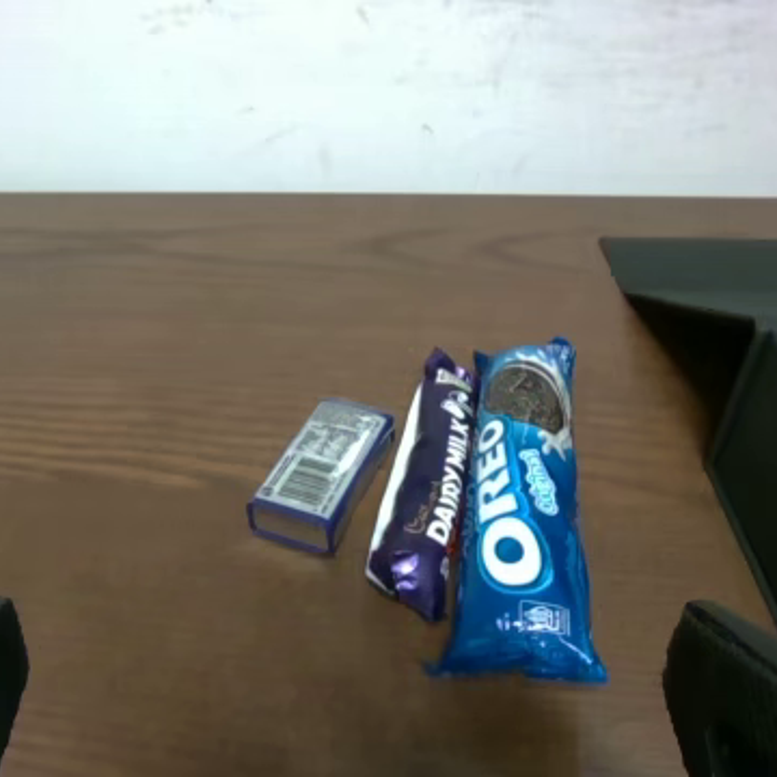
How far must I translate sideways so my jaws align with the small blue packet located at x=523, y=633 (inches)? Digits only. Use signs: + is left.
-2.4

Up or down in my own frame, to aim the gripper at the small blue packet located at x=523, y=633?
down

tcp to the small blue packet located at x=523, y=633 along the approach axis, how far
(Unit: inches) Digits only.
4.0

